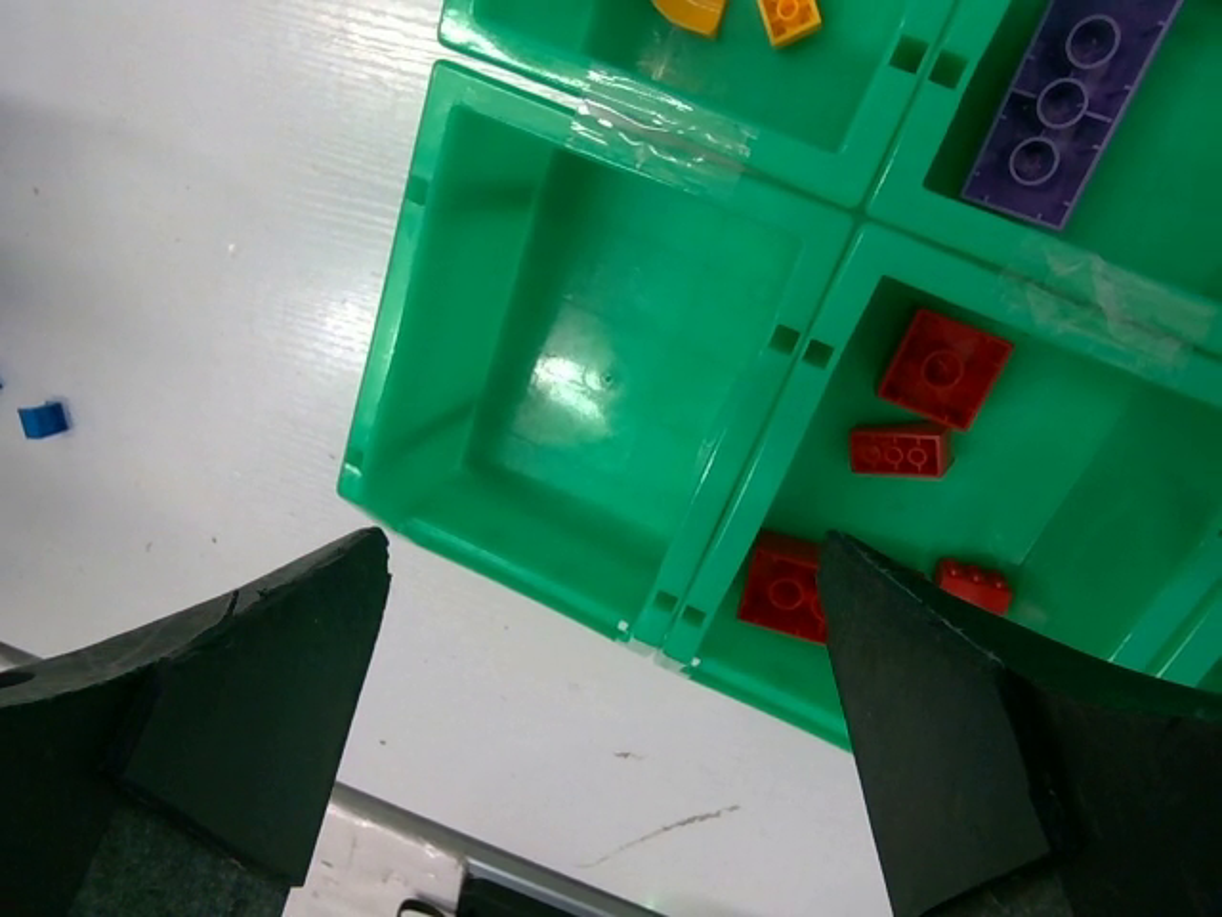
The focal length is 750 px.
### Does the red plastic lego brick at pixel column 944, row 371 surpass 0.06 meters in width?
No

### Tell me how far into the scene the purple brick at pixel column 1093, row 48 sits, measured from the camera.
About 0.205 meters

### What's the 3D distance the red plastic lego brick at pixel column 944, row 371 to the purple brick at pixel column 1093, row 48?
About 0.097 meters

